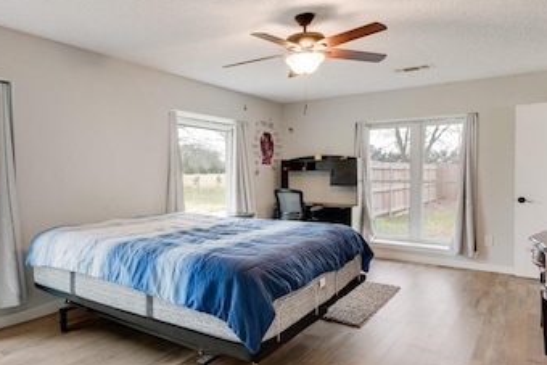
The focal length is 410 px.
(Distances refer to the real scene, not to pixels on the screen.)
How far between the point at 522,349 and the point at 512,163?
2936 mm

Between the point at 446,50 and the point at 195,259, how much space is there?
3.34 m

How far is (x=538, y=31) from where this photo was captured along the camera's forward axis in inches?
154

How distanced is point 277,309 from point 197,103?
3380mm

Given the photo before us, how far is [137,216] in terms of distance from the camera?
4.19 metres

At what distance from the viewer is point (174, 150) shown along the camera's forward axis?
182 inches

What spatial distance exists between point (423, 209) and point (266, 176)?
2244mm

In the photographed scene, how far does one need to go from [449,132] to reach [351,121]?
125cm

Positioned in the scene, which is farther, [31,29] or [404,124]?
[404,124]

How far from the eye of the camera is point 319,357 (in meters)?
2.91

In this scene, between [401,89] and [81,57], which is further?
[401,89]

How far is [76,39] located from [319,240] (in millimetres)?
2658

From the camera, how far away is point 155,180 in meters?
4.44

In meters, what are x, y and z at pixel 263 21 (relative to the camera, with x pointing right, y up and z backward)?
(-0.12, 1.24, -3.18)

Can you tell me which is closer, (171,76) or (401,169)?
(171,76)

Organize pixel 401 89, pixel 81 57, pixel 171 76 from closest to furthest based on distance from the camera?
pixel 81 57 < pixel 171 76 < pixel 401 89

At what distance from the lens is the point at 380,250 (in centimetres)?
642

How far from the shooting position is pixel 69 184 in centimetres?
348

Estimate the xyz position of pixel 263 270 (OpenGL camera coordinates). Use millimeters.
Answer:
(-84, -487, -2281)

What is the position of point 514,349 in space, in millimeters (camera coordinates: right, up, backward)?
(1599, -1165, -3301)

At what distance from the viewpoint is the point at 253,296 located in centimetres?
213

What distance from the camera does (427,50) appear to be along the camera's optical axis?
14.1 ft

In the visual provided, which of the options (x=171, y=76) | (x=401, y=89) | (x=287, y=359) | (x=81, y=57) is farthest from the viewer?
(x=401, y=89)
